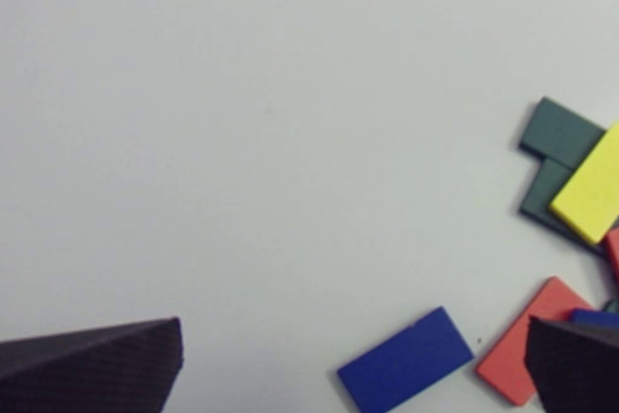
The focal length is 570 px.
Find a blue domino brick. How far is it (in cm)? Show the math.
Position in the image: (404, 366)
Edge pixels: (352, 397), (458, 331)
Span in pixels = √((458 − 352)² + (397 − 331)²) = 125 px
Actual span ≈ 4.2 cm
Depth = focal length × actual span ÷ span in pixels = 570 × 4.2 ÷ 125 = 19.2 cm
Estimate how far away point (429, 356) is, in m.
0.18
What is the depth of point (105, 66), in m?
0.23
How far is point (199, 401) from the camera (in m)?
0.19
